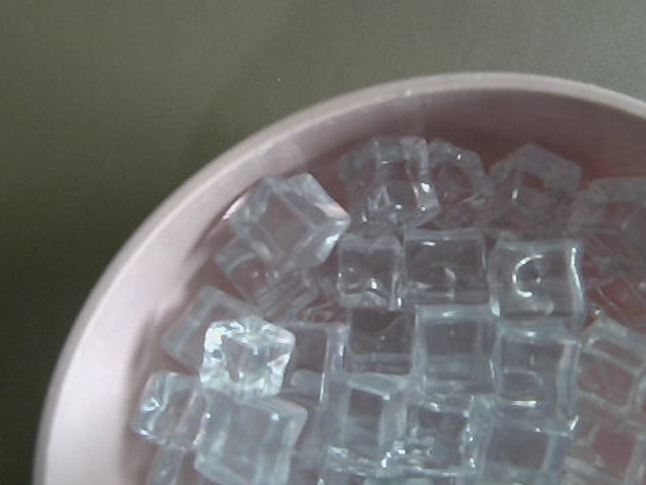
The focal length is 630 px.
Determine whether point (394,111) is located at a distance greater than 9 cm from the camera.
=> yes
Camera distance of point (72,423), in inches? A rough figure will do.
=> It's roughly 6 in from the lens.
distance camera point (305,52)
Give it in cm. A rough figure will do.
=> Somewhere near 23 cm.
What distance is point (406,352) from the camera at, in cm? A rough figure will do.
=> 18 cm or so.
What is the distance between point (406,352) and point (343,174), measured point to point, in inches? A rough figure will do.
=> Just about 2 in.
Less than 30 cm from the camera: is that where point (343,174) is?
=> yes
